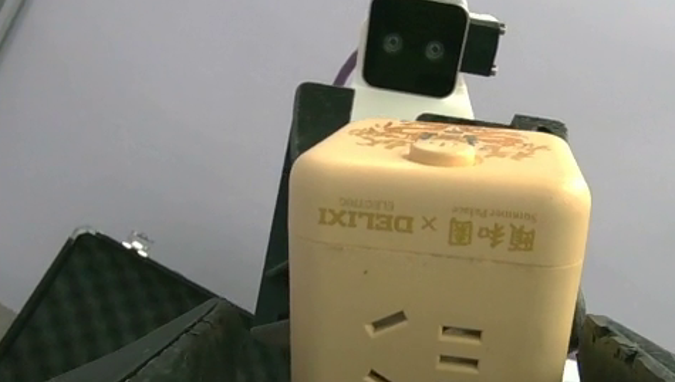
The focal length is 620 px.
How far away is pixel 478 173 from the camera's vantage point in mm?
106

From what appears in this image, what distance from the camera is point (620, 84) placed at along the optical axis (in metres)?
0.74

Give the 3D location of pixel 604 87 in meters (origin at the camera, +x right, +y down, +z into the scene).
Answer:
(0.337, -0.131, 0.748)

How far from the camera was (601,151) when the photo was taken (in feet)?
2.49

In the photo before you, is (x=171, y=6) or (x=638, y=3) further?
(x=171, y=6)

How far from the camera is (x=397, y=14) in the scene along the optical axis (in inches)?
10.33

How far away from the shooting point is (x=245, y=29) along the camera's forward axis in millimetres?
805

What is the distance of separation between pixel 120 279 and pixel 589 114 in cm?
58.5

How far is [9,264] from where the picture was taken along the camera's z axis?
0.91m

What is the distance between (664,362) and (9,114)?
91.5cm

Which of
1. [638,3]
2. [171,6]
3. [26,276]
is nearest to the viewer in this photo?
[638,3]

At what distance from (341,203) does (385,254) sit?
0.01m

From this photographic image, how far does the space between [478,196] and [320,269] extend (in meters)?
0.03

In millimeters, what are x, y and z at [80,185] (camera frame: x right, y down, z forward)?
(-337, -5, 872)

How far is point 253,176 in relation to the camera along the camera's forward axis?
836mm

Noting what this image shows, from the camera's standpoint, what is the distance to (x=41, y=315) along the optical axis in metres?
0.66

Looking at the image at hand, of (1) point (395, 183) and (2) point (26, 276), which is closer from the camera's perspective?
(1) point (395, 183)

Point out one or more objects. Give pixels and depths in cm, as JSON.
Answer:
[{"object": "cube", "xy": [438, 288], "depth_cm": 11.1}]
